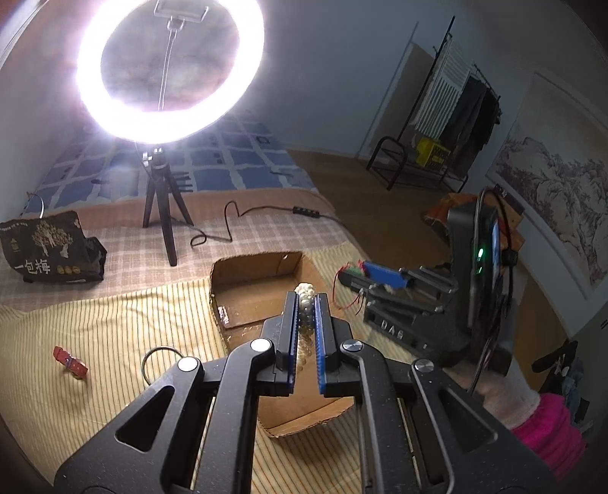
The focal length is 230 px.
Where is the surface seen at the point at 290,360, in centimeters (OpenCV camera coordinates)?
(-0.5, 4.1, 7.2)

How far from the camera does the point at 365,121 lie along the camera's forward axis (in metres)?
1.920

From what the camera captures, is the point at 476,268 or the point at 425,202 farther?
the point at 425,202

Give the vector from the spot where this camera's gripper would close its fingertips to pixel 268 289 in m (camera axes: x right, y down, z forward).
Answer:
(-0.062, 0.051, 0.270)

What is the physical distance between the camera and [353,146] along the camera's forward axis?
208.7cm

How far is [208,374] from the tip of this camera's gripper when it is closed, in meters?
0.075

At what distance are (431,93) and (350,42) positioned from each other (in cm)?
76.2

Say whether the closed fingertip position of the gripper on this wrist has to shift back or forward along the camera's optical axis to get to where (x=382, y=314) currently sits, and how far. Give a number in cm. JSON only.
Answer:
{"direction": "forward", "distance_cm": 2.6}

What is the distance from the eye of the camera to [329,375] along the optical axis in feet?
0.220

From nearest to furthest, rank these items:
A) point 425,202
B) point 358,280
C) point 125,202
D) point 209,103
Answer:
point 358,280
point 209,103
point 125,202
point 425,202

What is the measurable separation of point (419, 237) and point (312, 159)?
1.043m

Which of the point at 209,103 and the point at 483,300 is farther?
the point at 209,103

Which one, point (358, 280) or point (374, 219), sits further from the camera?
point (374, 219)

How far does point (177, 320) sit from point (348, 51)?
1.961 m

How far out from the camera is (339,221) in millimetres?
645

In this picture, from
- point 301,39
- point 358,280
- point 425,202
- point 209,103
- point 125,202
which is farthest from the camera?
point 425,202

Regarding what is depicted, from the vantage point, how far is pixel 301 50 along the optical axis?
1.248 m

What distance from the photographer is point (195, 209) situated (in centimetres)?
50.2

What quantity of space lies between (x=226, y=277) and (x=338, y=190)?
1319 mm

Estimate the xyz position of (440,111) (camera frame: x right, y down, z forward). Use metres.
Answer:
(1.197, -1.128, 1.583)

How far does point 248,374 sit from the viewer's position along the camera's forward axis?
0.060m

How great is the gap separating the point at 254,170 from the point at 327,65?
4.296 feet

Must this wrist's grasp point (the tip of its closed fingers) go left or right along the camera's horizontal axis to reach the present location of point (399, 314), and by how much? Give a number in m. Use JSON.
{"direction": "right", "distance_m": 0.072}

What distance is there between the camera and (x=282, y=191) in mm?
665

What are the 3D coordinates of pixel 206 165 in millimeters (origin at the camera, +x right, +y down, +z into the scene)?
(-317, -243, 691)

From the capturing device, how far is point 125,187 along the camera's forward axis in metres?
0.484

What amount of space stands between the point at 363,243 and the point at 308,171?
723 mm
